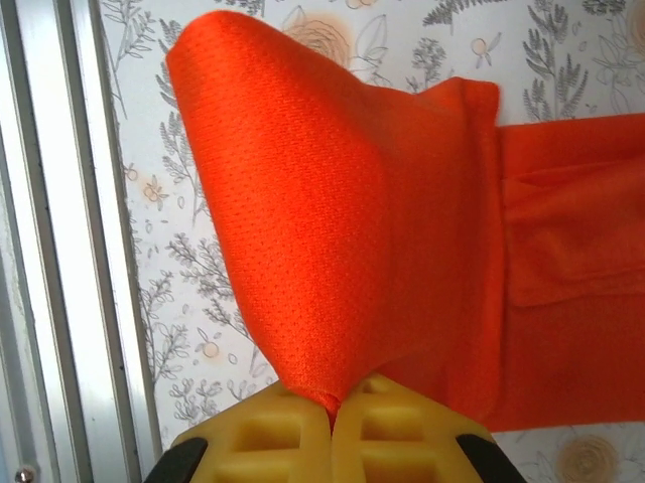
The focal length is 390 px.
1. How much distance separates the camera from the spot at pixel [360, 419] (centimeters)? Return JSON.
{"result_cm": 7.0}
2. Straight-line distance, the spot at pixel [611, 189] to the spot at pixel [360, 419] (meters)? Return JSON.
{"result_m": 0.206}
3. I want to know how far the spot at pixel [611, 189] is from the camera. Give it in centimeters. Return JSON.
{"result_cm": 20.4}
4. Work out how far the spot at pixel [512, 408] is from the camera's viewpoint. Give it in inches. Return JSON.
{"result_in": 8.8}
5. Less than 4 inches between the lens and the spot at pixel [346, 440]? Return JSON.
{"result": true}
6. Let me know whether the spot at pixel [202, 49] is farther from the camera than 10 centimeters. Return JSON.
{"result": false}
